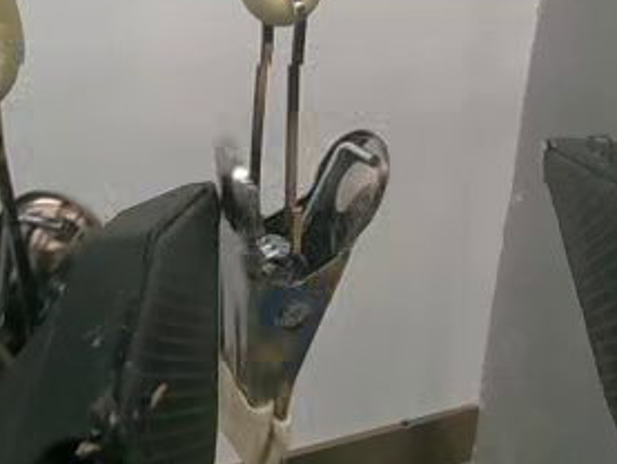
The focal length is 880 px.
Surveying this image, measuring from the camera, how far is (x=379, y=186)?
0.16 metres

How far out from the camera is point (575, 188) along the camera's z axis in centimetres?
9.7

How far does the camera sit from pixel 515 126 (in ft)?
3.19

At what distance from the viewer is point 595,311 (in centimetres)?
9.1

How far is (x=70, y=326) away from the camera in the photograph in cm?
7.6
